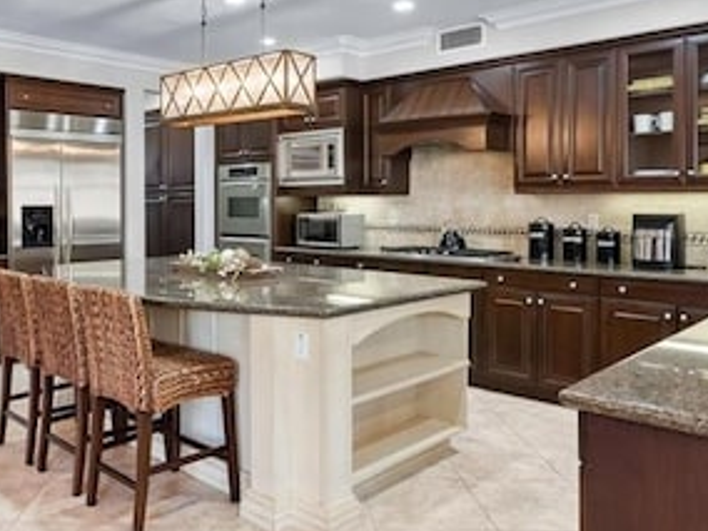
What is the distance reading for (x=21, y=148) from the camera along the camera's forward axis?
5179mm

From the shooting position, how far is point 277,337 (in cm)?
292

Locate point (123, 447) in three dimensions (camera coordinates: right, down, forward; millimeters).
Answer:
(-1253, 973, 3686)

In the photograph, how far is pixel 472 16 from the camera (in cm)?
521

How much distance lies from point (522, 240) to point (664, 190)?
110cm

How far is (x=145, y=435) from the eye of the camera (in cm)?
273

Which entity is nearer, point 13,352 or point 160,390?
point 160,390

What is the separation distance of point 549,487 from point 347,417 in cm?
110

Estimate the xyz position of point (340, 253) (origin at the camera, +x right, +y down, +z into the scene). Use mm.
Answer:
(-149, -116, 5818)

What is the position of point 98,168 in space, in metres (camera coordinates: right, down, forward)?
(-2.23, -0.84, 5.74)

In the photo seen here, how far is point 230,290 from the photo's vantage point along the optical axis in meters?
3.25

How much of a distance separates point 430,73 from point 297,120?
1247 mm

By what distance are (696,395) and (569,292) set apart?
3168 mm

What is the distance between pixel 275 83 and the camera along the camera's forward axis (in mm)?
3466

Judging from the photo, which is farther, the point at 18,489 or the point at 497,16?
the point at 497,16

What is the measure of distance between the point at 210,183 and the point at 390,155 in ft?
6.39

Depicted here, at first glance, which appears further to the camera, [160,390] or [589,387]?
[160,390]

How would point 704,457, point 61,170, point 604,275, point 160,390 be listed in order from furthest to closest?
point 61,170
point 604,275
point 160,390
point 704,457

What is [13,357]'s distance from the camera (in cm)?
348

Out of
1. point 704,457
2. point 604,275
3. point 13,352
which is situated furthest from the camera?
point 604,275

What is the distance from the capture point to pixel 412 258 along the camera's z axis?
5383mm

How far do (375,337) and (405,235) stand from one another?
270 centimetres

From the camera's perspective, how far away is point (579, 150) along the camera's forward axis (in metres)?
4.98
